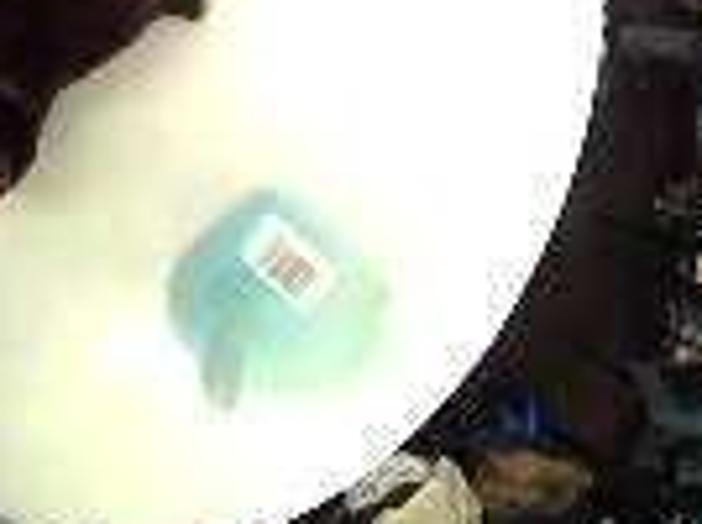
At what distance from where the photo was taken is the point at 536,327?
1438 mm

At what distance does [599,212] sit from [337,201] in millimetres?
1459

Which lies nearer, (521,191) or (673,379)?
(521,191)

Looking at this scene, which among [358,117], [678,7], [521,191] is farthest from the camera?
[678,7]

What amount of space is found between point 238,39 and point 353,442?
327mm

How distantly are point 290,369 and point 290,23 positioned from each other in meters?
0.197

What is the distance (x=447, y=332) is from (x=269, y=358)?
0.188 meters

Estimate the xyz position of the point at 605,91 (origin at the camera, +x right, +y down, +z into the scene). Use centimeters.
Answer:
(93.4, -59.8, 114.4)

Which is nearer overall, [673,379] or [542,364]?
[673,379]

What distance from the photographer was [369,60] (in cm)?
24.1

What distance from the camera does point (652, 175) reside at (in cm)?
139.1

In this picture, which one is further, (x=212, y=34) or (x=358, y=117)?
(x=358, y=117)

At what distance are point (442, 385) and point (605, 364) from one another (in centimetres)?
158.1

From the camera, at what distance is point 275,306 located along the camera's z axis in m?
0.194

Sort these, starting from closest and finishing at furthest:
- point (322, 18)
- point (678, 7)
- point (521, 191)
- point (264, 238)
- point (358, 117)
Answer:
point (264, 238), point (322, 18), point (358, 117), point (521, 191), point (678, 7)

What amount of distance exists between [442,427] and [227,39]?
1328mm

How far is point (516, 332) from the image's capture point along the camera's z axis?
1.405 meters

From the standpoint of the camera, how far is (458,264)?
1.054 ft

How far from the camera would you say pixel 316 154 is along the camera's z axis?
0.851ft

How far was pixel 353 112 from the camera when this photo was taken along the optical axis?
253mm

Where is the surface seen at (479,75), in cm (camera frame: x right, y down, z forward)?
(9.3, -13.8, 26.1)

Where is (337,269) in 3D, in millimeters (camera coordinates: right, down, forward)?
(-7, 4, 213)

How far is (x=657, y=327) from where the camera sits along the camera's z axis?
5.943 ft
